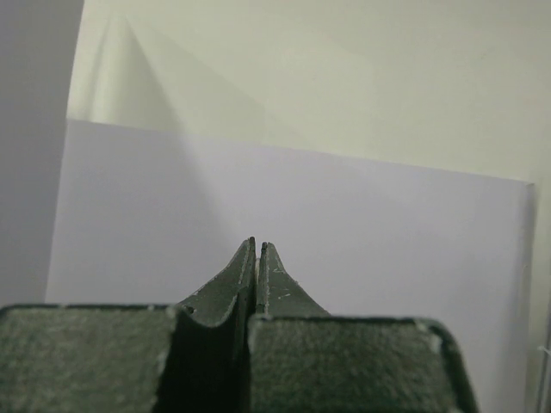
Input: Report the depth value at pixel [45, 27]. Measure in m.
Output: It's 0.553 m away.
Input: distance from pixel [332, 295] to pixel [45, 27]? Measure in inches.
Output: Around 25.7 in, point to point.
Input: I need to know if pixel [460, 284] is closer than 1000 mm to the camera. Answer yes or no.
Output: Yes.
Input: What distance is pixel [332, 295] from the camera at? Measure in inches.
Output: 22.1 in from the camera.
